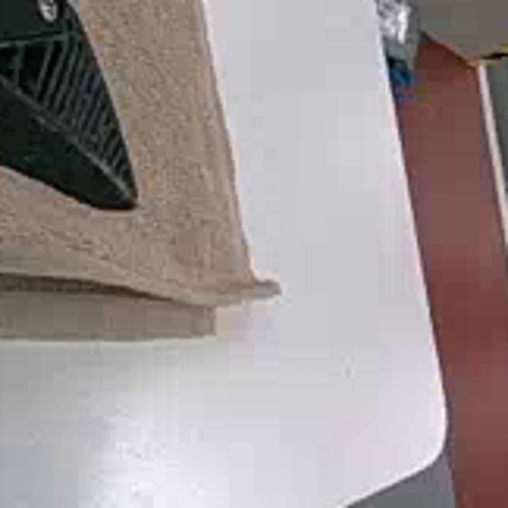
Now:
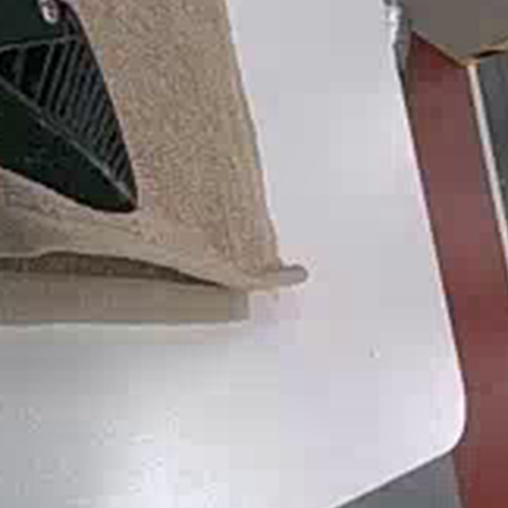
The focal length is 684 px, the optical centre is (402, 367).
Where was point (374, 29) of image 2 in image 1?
[361, 34]
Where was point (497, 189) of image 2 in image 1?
[502, 192]
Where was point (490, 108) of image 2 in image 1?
[499, 110]
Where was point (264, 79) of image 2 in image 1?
[245, 88]
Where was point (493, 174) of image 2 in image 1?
[499, 176]
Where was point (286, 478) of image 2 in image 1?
[251, 498]
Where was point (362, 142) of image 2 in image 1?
[347, 153]
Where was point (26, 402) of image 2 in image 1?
out of view
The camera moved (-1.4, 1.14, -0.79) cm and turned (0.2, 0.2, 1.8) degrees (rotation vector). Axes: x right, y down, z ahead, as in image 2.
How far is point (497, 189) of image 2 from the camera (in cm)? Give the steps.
Same point in image 1: (502, 192)
Lens distortion: small
With the camera's turn undone = (502, 192) rotated by (-0.2, -0.2, -1.8) degrees = (494, 192)
Parallax in x = 494 − 497 = -3 px, too small to triangulate
Depth ≈ 298.2 cm
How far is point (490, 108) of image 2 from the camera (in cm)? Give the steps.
Same point in image 1: (499, 110)
Lens distortion: small
With the camera's turn undone = (499, 110) rotated by (-0.2, -0.2, -1.8) degrees = (488, 110)
Parallax in x = 488 − 490 = -2 px, too small to triangulate
Depth ≈ 313.1 cm
